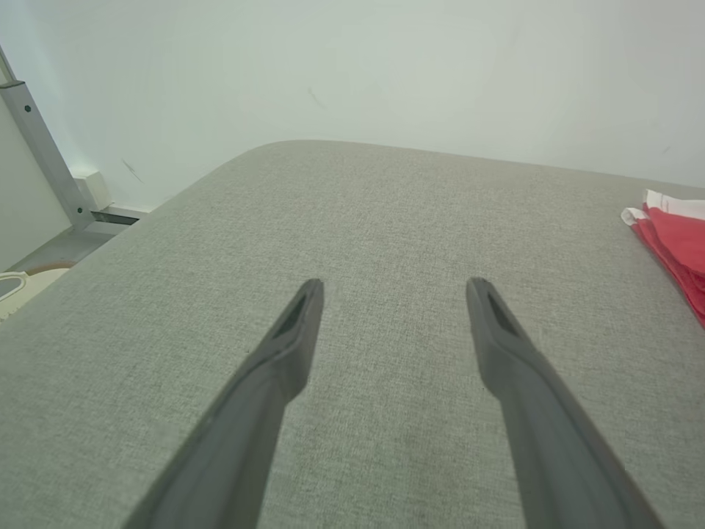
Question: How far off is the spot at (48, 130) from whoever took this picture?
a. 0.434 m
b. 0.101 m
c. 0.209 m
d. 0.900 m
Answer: d.

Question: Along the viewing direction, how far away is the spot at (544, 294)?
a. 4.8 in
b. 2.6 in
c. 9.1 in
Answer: c.

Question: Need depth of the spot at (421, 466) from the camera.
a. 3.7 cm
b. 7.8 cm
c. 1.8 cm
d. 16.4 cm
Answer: d.

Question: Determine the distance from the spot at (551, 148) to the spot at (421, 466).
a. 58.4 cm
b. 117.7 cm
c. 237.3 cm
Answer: a.

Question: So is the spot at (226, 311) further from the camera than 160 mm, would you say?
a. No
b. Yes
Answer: b.

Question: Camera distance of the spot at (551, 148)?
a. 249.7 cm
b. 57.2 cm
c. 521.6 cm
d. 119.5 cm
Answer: b.

